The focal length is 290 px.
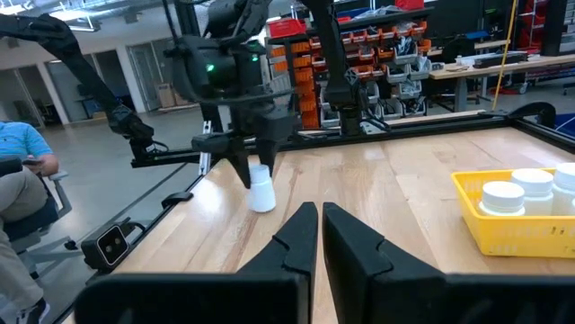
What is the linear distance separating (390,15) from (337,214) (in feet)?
8.085

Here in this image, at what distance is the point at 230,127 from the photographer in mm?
457

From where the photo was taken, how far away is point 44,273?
1721 millimetres

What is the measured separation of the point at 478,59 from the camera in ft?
7.333

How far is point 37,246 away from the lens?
1.925 m

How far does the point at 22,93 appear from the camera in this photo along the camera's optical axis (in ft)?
14.980

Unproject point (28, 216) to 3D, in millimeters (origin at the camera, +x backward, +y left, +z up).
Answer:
(-1501, 1353, -276)

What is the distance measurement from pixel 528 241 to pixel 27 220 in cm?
202.4

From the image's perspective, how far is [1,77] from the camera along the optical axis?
446.0cm

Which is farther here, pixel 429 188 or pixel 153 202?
pixel 153 202

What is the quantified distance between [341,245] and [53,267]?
7.524 feet

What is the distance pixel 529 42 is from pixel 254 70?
3.957 meters

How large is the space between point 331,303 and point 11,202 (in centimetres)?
168.4

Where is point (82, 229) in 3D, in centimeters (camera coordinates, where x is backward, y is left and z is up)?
(-219.3, 156.6, -49.9)

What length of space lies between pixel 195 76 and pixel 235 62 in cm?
6.9

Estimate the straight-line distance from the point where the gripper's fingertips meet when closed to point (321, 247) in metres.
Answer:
0.278

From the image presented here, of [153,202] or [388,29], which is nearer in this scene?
[388,29]

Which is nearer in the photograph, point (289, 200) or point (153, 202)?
point (289, 200)

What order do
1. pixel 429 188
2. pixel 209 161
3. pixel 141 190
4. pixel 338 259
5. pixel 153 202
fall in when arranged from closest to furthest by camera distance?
pixel 338 259
pixel 429 188
pixel 209 161
pixel 153 202
pixel 141 190

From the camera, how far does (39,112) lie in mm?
4670

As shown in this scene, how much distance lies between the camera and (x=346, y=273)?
73 millimetres

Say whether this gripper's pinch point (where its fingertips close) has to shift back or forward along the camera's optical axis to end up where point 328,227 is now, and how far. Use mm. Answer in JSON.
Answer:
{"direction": "back", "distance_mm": 20}

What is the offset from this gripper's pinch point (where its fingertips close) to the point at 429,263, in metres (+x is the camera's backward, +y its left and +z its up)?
(-0.213, -0.146, -0.093)

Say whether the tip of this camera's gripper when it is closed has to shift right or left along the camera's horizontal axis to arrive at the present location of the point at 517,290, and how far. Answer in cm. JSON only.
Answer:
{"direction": "right", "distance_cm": 1.7}

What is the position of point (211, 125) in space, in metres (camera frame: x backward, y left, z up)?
(-0.774, 0.203, 0.100)

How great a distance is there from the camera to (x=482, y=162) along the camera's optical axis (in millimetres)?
526

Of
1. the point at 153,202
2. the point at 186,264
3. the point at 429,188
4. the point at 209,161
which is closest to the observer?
the point at 186,264
